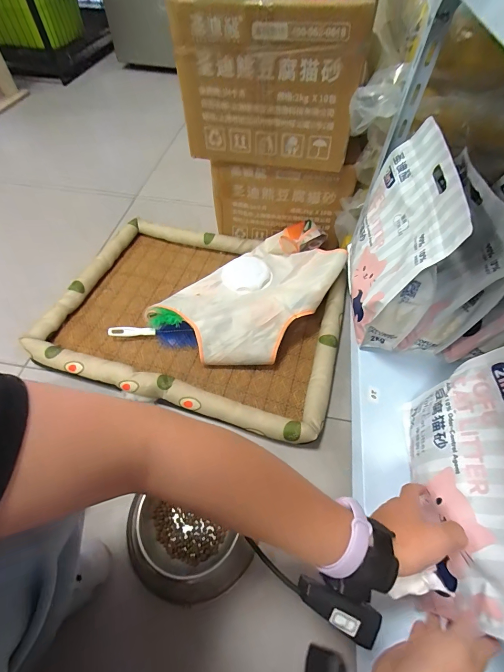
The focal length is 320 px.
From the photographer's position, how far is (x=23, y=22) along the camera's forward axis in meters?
1.159

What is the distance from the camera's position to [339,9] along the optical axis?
444 mm

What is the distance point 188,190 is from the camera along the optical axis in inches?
36.92

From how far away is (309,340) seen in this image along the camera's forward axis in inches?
26.95

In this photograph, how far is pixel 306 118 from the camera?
0.553m

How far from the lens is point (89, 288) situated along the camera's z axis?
75.2cm

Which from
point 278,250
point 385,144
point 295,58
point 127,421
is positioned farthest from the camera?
point 278,250

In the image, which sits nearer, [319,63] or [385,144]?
[319,63]

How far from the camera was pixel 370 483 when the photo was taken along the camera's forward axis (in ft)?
1.498

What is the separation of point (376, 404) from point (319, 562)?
0.307 metres

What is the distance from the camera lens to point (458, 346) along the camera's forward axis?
544mm

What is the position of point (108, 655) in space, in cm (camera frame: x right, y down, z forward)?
(-20.2, 44.8, 44.5)

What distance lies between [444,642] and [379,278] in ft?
1.360

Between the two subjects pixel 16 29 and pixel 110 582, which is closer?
pixel 110 582

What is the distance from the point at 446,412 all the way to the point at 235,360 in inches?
14.15

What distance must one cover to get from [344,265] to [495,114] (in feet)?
1.060

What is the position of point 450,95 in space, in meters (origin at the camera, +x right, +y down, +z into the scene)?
(0.306, -0.370, 0.488)

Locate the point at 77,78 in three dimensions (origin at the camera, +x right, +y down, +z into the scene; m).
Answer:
(-0.710, -1.050, 1.291)

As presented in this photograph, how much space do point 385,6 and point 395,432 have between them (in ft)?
3.101

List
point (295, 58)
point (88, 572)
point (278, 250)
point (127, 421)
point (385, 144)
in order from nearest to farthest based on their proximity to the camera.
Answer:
point (127, 421) → point (88, 572) → point (295, 58) → point (385, 144) → point (278, 250)

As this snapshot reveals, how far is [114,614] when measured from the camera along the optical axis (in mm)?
458

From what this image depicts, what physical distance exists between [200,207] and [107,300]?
0.397m
